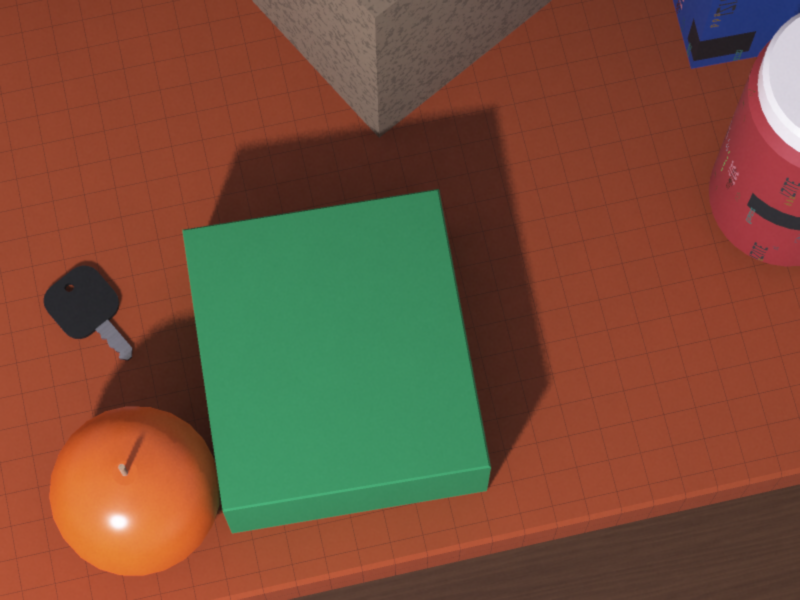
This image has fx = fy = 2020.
The key located at 86,308 appears at a camera distance of 86.1 cm.
Between the point at 384,507 and the key located at 86,308, the distance is 15.4 cm.
The distance of the box located at 335,361 from the point at 798,24 is about 22.3 cm.
As the crow flies, the point at 239,273 to the point at 5,519 is 14.2 cm.
